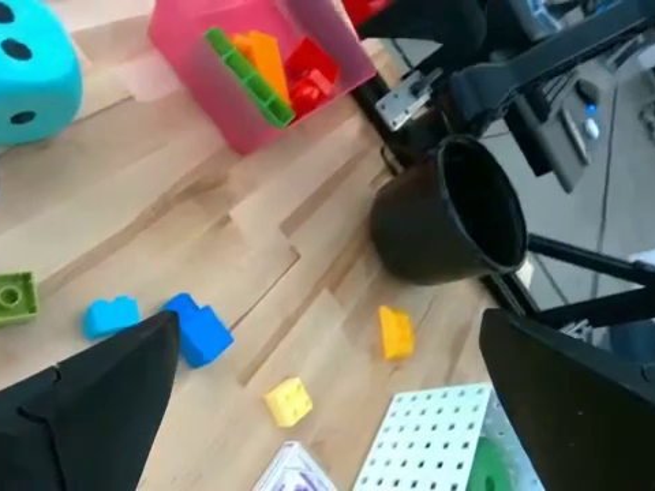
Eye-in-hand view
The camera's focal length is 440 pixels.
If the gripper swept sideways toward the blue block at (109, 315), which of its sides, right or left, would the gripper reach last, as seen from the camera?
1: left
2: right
1
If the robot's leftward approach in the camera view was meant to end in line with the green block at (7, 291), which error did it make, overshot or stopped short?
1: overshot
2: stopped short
2
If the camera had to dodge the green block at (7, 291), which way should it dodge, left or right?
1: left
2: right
2
